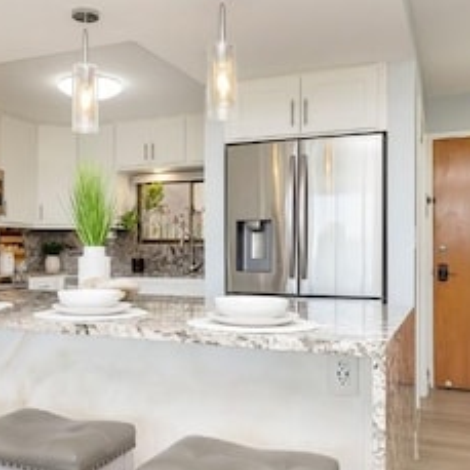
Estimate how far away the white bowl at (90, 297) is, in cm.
185.0
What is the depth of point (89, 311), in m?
1.86
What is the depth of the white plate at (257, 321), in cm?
159.0
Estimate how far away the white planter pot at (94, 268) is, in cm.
210.5
